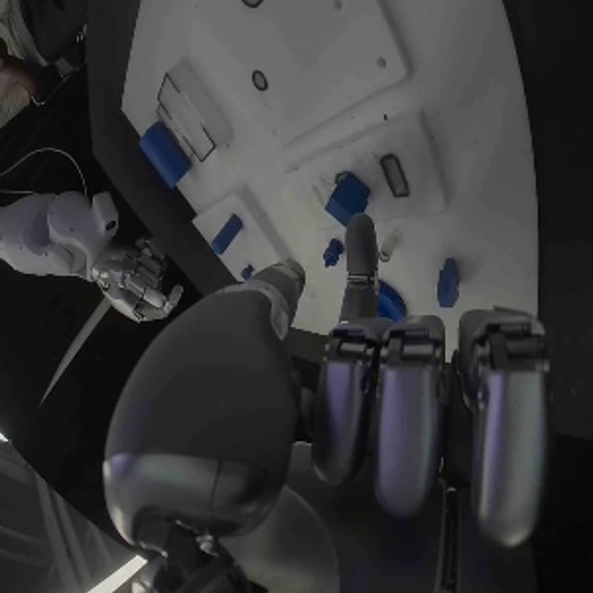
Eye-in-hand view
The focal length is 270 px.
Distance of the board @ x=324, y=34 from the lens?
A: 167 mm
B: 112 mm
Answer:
B
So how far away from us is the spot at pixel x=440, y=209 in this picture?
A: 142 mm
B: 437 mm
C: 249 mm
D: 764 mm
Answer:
A
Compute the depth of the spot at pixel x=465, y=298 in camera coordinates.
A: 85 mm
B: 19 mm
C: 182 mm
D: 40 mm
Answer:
C
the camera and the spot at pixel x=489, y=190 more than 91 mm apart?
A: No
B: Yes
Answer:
B
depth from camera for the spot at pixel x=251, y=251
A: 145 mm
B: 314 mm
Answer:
B
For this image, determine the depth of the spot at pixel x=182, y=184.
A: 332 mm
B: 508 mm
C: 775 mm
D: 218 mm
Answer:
A
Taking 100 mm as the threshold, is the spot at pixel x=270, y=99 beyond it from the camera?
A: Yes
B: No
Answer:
A
